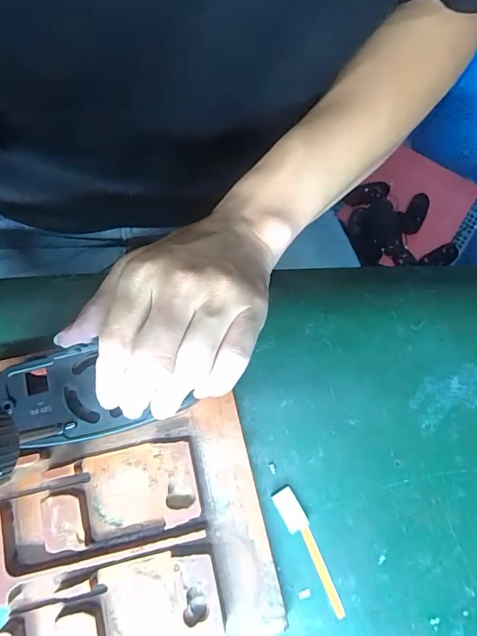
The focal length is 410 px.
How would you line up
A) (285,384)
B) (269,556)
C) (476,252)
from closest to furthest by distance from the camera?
(269,556) → (285,384) → (476,252)

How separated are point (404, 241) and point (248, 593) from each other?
96.4 centimetres

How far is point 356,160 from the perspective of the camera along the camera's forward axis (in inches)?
10.29

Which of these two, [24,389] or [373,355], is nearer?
[24,389]

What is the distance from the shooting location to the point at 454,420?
24.1 centimetres

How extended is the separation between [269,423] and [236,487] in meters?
0.041

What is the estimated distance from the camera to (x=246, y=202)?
250mm

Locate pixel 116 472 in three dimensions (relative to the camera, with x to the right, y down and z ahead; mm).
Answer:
(-66, 83, 222)

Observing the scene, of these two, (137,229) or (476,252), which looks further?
(476,252)

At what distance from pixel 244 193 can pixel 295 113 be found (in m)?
0.091

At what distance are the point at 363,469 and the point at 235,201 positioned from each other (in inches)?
6.90

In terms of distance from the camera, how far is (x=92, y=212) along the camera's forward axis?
402 millimetres

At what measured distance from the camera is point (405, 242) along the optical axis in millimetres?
1018

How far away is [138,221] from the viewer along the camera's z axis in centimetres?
40.1

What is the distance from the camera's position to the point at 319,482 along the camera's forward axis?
0.768 feet

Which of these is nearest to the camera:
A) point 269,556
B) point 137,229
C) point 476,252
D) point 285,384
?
point 269,556

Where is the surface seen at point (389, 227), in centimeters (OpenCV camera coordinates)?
(37.7, -22.6, 102.7)

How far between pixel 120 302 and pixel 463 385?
20.2 cm

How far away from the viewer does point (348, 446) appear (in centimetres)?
23.9

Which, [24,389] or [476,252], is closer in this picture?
[24,389]

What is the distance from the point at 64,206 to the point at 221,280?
279 millimetres

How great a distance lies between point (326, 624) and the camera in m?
0.218

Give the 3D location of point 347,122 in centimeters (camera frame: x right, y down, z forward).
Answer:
(6.7, -12.0, 25.2)
